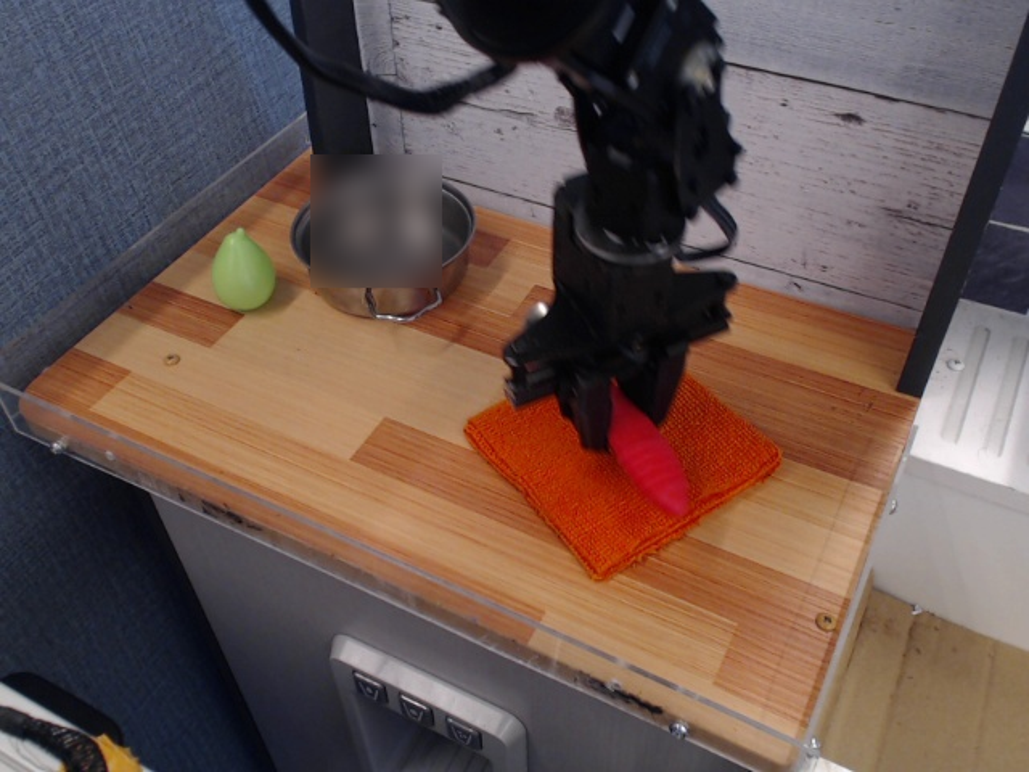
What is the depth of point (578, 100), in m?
0.32
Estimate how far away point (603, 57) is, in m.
0.27
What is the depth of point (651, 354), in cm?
40.6
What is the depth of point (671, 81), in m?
0.29
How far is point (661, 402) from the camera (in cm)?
41.8
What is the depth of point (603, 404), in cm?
39.8
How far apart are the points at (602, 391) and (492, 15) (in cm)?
18.6
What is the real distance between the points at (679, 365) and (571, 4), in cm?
20.2
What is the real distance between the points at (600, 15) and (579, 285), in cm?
15.8
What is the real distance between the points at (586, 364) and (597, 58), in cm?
14.7
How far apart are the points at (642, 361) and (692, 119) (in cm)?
12.6
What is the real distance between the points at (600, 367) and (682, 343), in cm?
3.5
